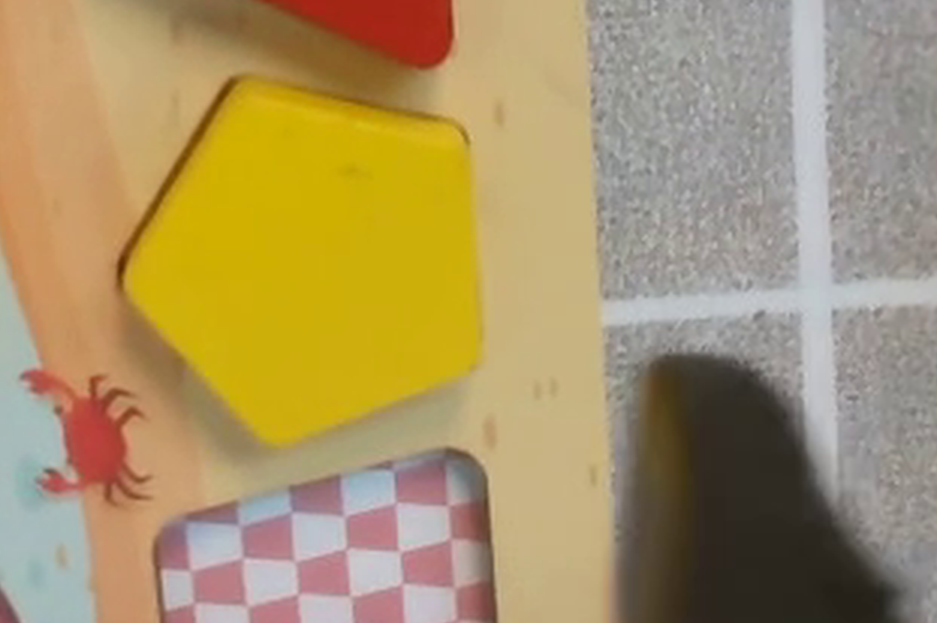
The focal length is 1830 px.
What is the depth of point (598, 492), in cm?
19.0
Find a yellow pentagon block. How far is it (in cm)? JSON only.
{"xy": [305, 254], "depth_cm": 17.9}
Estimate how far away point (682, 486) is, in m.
0.093
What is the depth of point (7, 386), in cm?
18.7
